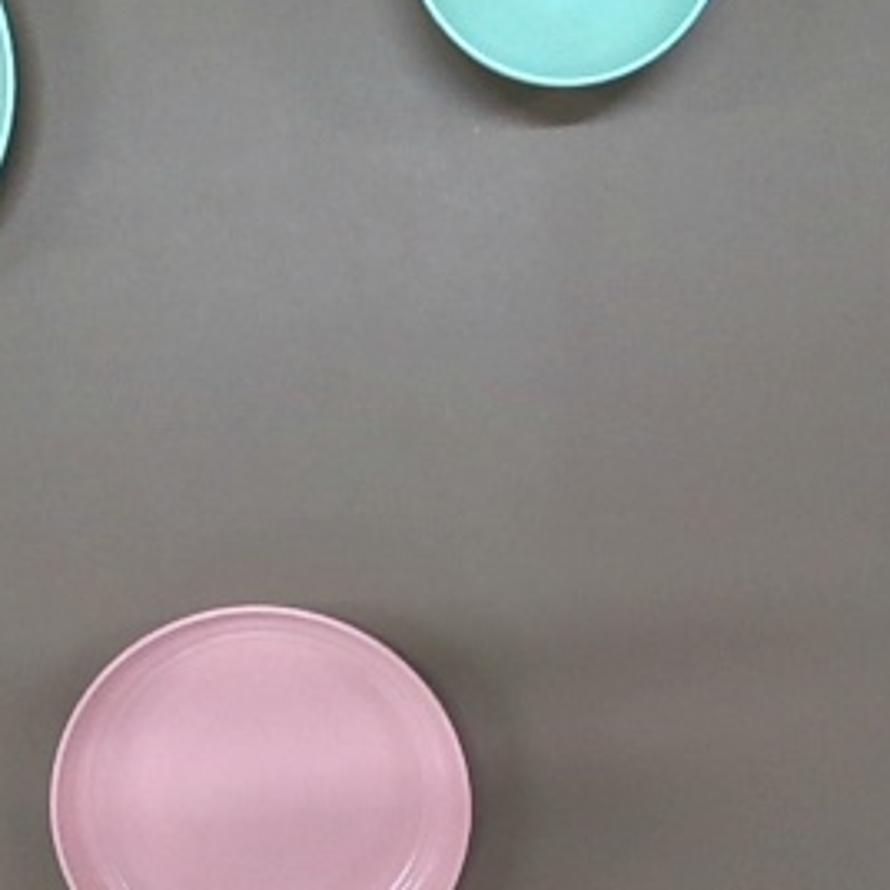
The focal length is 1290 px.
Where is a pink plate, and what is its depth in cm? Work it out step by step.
Position in the image: (264, 798)
Endpoints: (54, 806), (469, 806)
Span in pixels = 469 - 54 = 415 px
True span ≈ 19.6 cm
Depth = focal length × true span / span in pixels = 1290 × 19.6 / 415 = 60.9 cm
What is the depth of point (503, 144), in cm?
58.3
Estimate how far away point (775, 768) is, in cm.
62.6
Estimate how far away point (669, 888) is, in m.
0.64
